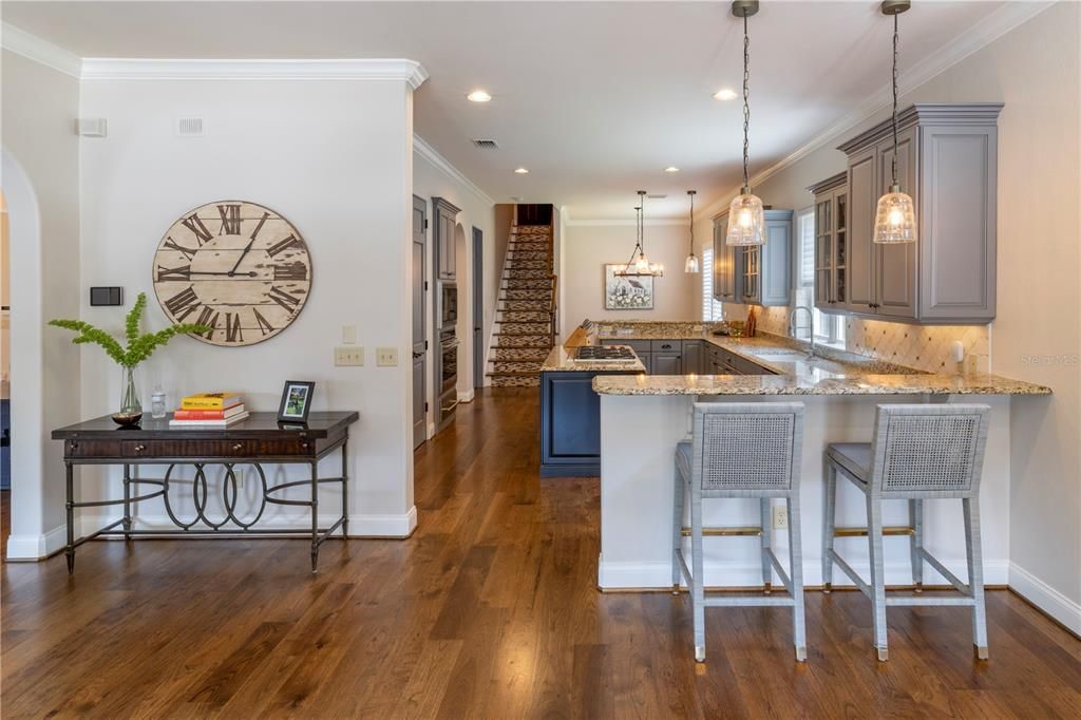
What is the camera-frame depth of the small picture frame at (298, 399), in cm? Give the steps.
Opposite edges: (295, 380), (295, 423)
True span across the view ≈ 22.7 cm
Span in the image = 423 − 380 = 43 px
Focal length ≈ 750 px
Depth = focal length × true span / span in the image = 750 × 22.7 / 43 = 395.9 cm
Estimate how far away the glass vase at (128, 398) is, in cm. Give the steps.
Opposite edges: (134, 369), (120, 427)
True span across the view ≈ 30.7 cm
Span in the image = √((134 − 120)² + (427 − 369)²) = 60 px
Depth = focal length × true span / span in the image = 750 × 30.7 / 60 = 383.8 cm
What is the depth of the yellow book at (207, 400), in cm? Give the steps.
Opposite edges: (181, 400), (242, 400)
True span across the view ≈ 32.0 cm
Span in the image = 242 − 181 = 61 px
Depth = focal length × true span / span in the image = 750 × 32.0 / 61 = 393.4 cm
